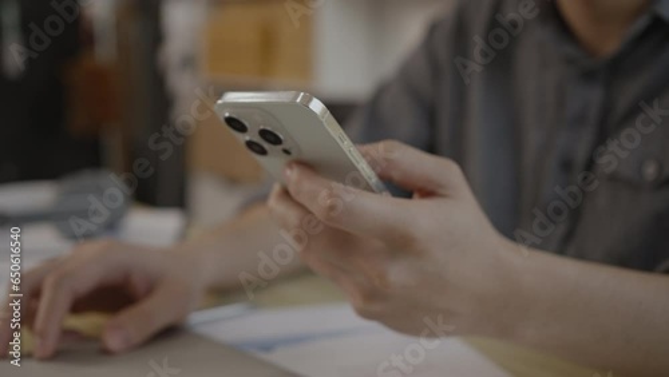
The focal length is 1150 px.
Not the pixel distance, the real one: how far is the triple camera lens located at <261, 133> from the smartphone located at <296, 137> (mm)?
27 millimetres
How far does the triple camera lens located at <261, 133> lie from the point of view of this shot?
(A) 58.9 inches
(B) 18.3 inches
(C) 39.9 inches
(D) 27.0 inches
(D) 27.0 inches
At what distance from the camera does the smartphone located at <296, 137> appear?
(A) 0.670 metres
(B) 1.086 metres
(A) 0.670 metres
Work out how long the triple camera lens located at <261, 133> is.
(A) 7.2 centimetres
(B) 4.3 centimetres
(B) 4.3 centimetres
